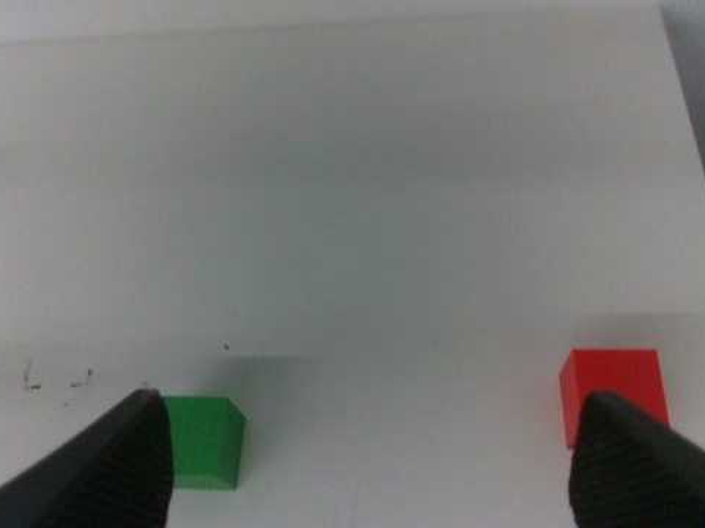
**Tell me if point (240, 24) is farther away than point (74, 352).**
yep

**Say the depth of point (658, 411).**
0.383 m

**Is point (550, 430) nearer than 0.84 m to the camera or not?**
yep

**depth from camera for point (24, 295)**
0.517 m

**Looking at this photo, what's the depth of point (250, 223)?**
0.531 m

